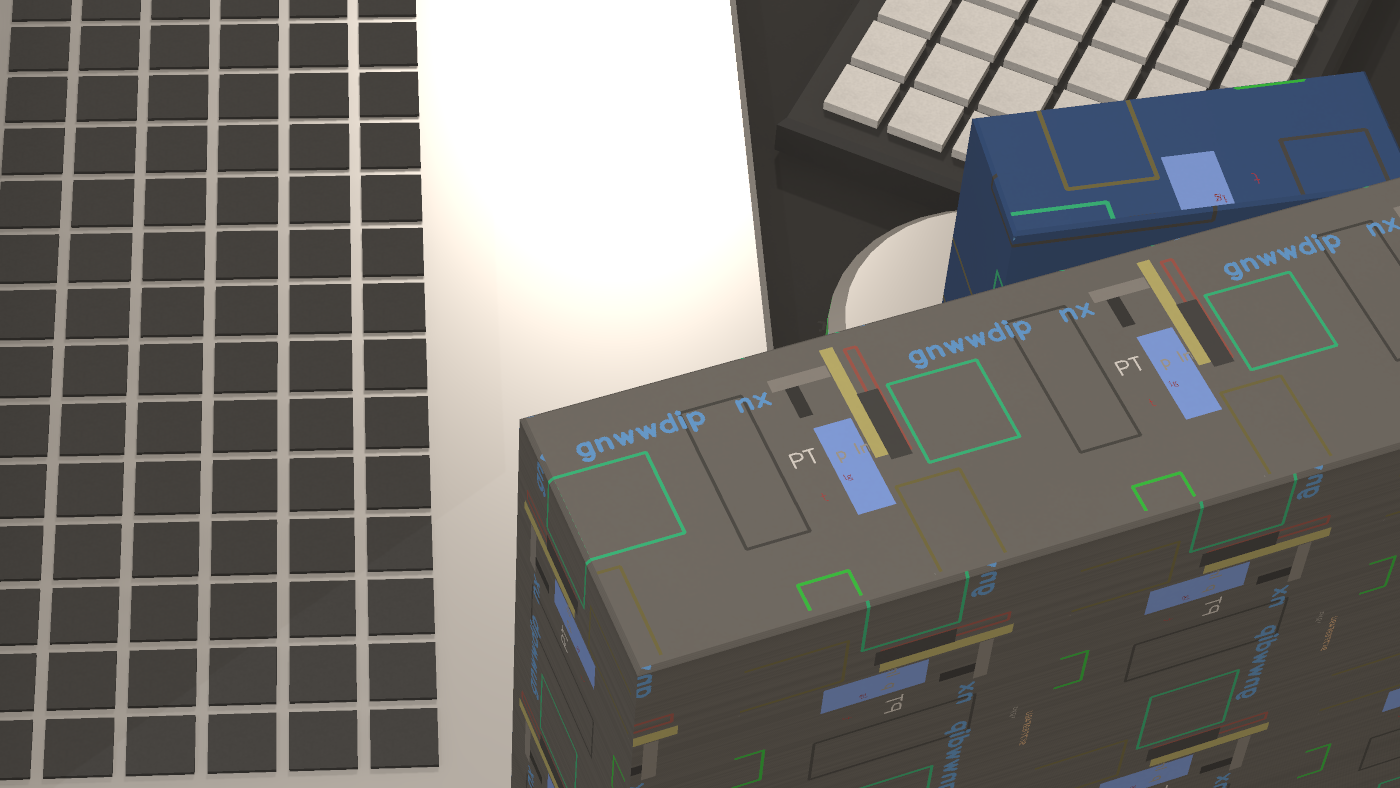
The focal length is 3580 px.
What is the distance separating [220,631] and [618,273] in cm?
15.2

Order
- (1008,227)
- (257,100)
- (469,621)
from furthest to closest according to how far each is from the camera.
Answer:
1. (257,100)
2. (469,621)
3. (1008,227)

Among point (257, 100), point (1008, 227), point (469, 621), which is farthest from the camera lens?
point (257, 100)

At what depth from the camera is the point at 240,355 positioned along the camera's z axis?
914 millimetres

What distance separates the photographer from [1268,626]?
62.0 cm

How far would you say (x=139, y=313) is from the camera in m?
0.922

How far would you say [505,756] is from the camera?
844 mm

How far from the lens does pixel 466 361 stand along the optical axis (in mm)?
918

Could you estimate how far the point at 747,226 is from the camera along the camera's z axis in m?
0.952

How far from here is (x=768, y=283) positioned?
956 mm

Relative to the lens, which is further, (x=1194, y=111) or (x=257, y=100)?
(x=257, y=100)

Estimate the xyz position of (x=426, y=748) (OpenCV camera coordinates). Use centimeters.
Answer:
(-6.4, 8.4, 84.3)

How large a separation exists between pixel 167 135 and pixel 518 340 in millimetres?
117

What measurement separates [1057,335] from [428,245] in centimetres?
36.7

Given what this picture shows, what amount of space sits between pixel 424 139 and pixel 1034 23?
0.176 m

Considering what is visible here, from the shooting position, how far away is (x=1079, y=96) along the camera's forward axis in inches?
38.66

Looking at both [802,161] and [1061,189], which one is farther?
[802,161]

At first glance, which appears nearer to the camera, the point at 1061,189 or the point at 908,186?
the point at 1061,189

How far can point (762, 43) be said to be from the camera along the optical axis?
1.012m

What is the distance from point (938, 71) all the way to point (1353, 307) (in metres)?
0.386

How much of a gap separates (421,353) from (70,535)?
0.338ft

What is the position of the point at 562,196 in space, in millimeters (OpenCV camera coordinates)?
(-37, -53, 956)

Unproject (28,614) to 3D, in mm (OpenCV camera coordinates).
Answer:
(-162, 53, 861)
